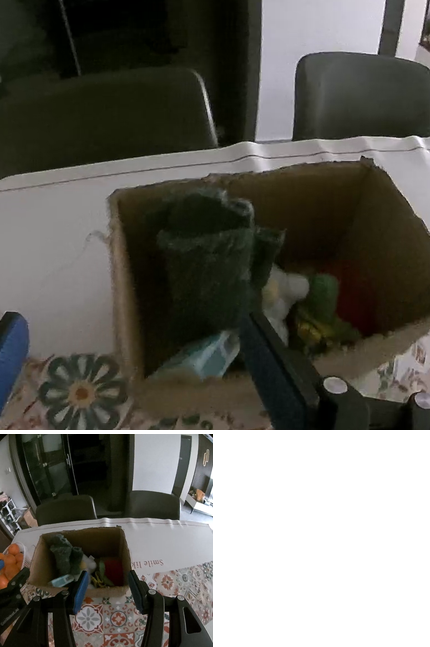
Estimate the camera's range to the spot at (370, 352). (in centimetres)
19cm
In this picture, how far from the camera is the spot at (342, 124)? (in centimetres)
59cm
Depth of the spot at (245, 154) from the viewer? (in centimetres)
52cm
